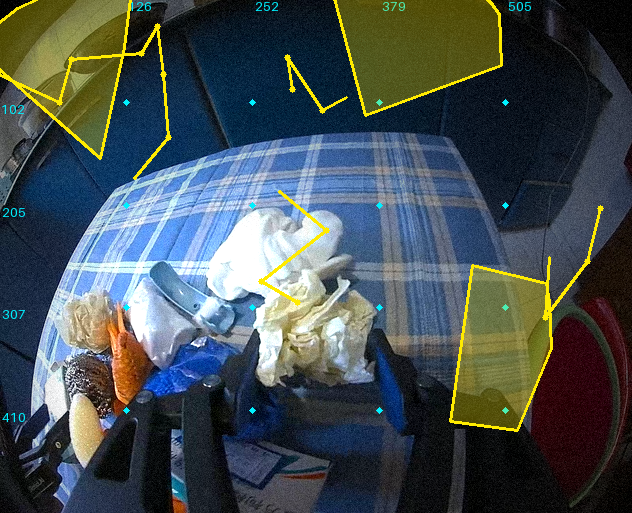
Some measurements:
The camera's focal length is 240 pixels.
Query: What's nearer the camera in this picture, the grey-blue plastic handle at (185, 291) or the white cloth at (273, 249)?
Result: The white cloth
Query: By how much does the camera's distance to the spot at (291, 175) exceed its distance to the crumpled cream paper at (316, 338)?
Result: Around 11.7 centimeters
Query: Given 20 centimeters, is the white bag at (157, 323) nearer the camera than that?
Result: Yes
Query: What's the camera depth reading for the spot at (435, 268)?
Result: Around 14.0 centimeters
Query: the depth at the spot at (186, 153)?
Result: Around 41.1 centimeters
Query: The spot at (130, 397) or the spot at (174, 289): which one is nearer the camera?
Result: The spot at (130, 397)
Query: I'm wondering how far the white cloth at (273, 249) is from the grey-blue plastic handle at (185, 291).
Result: Around 8.3 centimeters
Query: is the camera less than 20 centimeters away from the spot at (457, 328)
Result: Yes
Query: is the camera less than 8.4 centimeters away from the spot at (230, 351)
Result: No
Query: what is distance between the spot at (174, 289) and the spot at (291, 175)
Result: Around 14.2 centimeters
